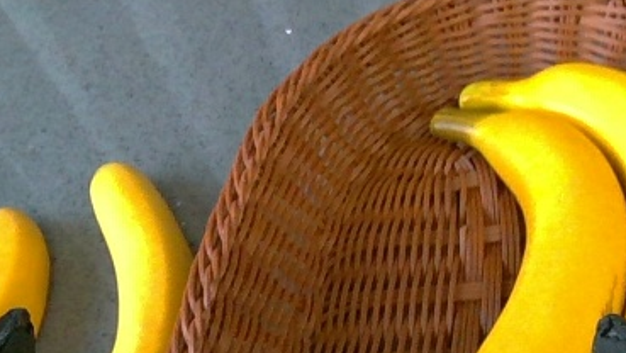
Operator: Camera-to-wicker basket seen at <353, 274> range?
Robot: around 31.8cm
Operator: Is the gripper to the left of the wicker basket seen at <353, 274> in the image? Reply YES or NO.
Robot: YES
